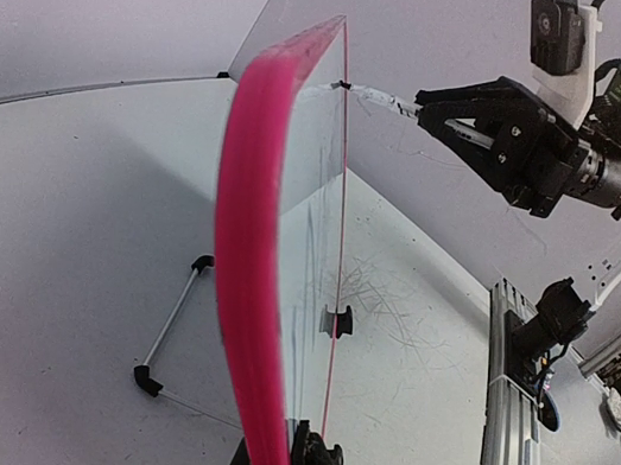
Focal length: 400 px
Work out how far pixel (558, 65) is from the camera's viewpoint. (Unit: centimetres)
Maybe 20.9 centimetres.

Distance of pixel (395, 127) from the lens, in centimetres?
76.2 centimetres from the camera.

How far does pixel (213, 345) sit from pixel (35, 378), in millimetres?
approx 150 millimetres

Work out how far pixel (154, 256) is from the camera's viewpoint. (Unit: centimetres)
Close to 35.8 centimetres.

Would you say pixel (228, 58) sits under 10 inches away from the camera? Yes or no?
No

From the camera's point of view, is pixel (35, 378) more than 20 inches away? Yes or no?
No

